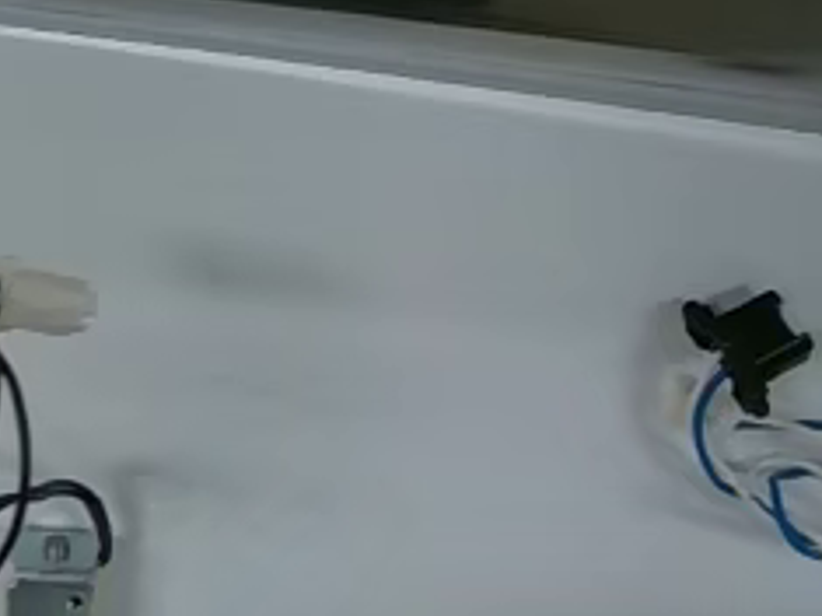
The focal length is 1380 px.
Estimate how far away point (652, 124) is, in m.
0.15
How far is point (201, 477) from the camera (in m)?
0.16
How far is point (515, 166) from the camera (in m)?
0.15
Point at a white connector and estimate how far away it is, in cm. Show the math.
Location: (29, 302)
Opposite edges: (3, 295), (97, 303)
Size in pixels = sqrt((97 - 3)^2 + (303 - 295)^2) = 94 px
Physical size: about 1.0 cm
Depth = focal length * physical size / size in pixels = 1380 * 1.0 / 94 = 14.7 cm
